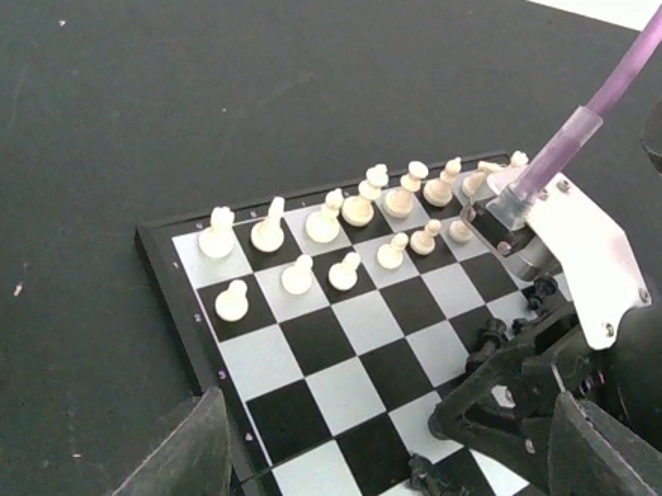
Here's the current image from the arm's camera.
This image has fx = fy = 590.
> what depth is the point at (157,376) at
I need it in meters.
0.292 meters.
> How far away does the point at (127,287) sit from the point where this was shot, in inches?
12.3 inches.
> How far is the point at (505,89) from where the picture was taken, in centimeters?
52.8 centimeters.
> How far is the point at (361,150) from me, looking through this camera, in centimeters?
42.3 centimeters.
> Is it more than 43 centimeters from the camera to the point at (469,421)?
No.
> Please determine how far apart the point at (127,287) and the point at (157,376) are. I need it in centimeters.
5.1 centimeters.
